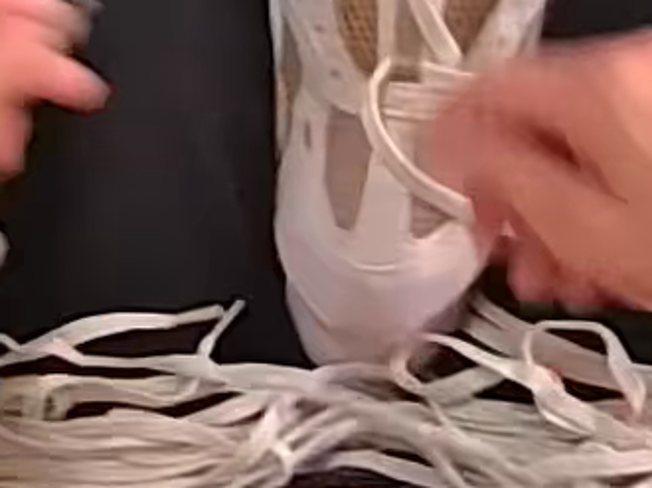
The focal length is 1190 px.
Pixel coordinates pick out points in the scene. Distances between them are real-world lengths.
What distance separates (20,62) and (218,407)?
150 millimetres

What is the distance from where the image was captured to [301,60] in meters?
0.445

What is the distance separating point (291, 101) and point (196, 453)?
0.139 meters

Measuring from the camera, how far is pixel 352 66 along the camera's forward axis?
43.3cm

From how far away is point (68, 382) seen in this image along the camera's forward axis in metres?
0.423

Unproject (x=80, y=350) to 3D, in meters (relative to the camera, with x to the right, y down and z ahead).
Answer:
(-0.090, 0.039, 0.428)

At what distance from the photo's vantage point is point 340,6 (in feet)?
1.402

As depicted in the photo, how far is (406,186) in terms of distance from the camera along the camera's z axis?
1.407 feet

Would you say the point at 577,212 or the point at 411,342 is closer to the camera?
the point at 577,212

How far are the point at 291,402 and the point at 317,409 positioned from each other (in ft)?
0.038

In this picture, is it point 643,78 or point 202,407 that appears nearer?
point 643,78

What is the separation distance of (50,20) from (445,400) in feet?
0.684

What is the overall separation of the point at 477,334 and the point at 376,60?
119mm

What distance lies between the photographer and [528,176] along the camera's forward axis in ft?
1.121

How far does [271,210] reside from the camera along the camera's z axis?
0.471 m

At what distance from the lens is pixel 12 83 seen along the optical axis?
1.275 ft

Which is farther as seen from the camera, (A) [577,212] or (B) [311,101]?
(B) [311,101]

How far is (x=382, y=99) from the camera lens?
1.408 ft

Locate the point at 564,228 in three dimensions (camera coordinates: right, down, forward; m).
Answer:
(0.066, -0.004, 0.339)

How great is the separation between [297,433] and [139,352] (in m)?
0.069

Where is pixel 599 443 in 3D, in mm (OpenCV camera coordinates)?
(97, 71, 426)
